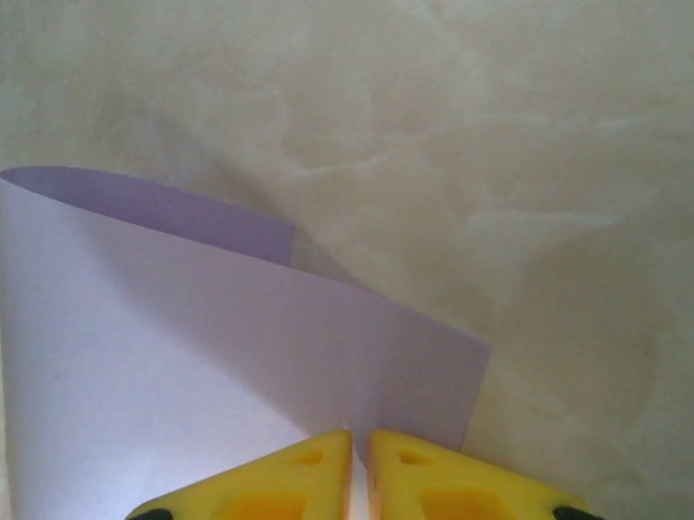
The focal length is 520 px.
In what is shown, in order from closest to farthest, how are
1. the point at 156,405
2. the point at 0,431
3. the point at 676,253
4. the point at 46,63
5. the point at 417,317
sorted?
the point at 676,253 < the point at 417,317 < the point at 156,405 < the point at 46,63 < the point at 0,431

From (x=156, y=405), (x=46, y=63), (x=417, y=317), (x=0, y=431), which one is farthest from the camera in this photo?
(x=0, y=431)

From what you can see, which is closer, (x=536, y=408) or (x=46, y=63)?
(x=536, y=408)

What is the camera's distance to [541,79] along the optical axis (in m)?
0.070

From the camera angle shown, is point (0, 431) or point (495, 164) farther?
point (0, 431)

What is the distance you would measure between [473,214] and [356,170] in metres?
0.023

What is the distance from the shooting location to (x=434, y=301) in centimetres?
8.3

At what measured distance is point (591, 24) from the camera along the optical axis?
2.59 inches

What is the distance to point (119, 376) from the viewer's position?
0.376ft

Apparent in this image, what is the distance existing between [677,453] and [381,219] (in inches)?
2.14

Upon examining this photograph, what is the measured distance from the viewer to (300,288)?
95 mm

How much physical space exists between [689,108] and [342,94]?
5.3 centimetres

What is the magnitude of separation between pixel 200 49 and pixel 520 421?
0.097m

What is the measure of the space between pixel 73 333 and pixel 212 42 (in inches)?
2.74

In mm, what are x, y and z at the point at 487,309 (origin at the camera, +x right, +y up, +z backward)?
(22, -8, -78)

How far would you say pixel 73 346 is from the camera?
0.378ft

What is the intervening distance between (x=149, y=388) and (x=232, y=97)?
0.212ft

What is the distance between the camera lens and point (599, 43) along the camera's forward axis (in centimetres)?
6.5

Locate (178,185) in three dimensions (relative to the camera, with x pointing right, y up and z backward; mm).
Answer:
(-39, 17, -121)

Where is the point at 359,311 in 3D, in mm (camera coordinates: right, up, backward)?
(2, -9, -90)

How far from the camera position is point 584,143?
0.068 m

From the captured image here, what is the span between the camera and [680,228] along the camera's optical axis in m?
0.062

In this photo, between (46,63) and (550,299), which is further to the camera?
(46,63)
